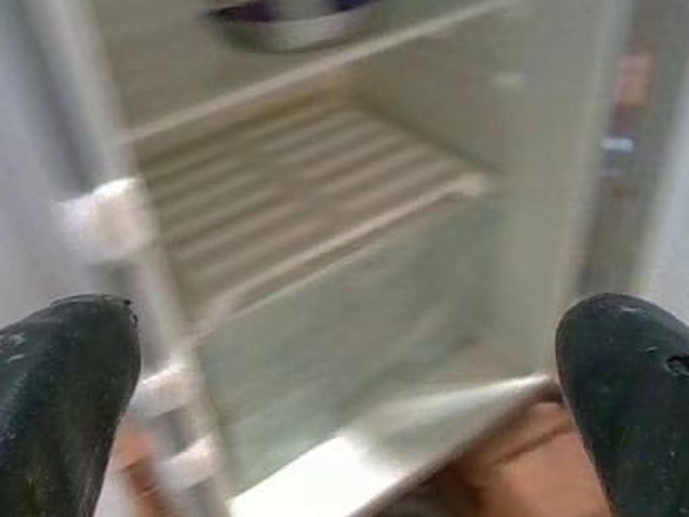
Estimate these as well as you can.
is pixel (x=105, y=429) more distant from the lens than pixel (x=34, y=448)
yes
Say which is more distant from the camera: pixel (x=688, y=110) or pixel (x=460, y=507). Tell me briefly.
Pixel (x=460, y=507), I'd say.
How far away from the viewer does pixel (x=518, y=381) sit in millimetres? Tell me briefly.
About 796mm from the camera.
